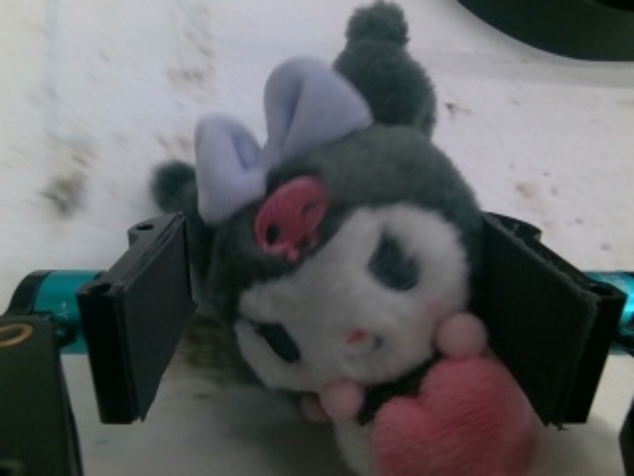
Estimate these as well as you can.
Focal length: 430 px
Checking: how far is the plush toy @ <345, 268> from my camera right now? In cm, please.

approx. 8.1 centimetres

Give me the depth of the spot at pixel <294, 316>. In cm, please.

approx. 8.5 centimetres

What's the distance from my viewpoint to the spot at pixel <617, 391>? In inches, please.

approx. 5.8 inches

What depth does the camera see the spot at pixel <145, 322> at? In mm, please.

approx. 74 millimetres

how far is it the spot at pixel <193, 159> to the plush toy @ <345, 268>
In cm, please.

approx. 9.4 centimetres

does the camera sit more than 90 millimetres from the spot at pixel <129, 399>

no

